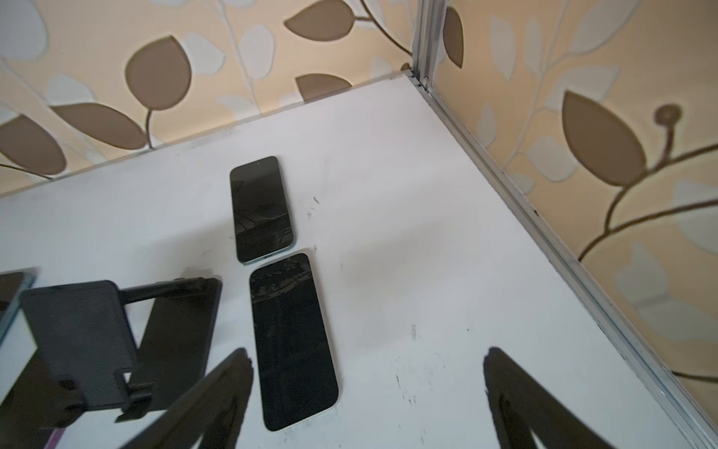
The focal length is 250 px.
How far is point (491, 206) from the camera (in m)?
0.33
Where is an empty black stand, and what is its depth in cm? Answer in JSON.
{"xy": [81, 341], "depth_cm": 18.0}
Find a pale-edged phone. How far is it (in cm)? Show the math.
Location: (292, 341)
Opposite edges: (256, 348), (326, 335)
Span in pixels = √((326 - 256)² + (348 - 335)²) = 71 px
Physical span ≈ 7.2 cm
Depth = focal length × physical span / span in pixels = 250 × 7.2 / 71 = 25.4 cm
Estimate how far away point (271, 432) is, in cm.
22.6
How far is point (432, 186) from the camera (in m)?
0.35
